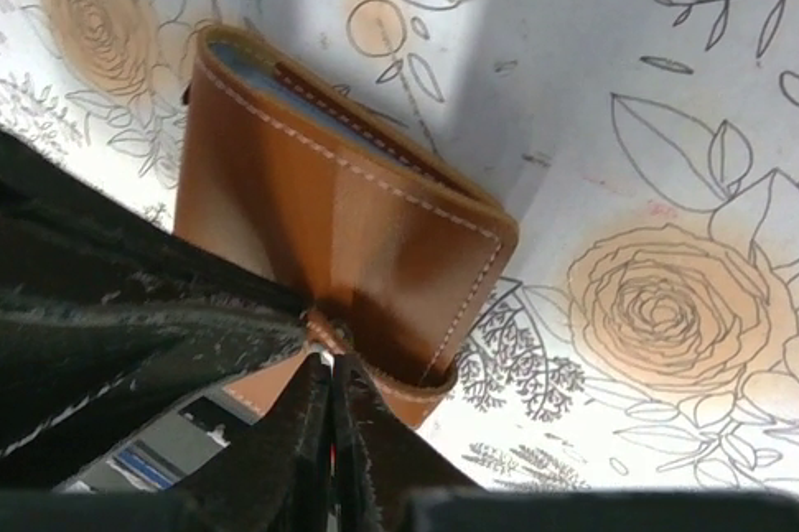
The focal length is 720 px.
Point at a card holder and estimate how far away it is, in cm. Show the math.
Pixel: (322, 201)
Edges: (188, 114), (470, 326)
Size in the image = sqrt((470 - 188)^2 + (326 - 114)^2) = 353 px
Physical size ≈ 7.6 cm
Distance from the camera = focal length * physical size / size in the image = 720 * 7.6 / 353 = 15.5 cm
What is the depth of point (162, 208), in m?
0.20
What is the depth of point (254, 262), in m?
0.17
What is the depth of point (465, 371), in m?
0.17
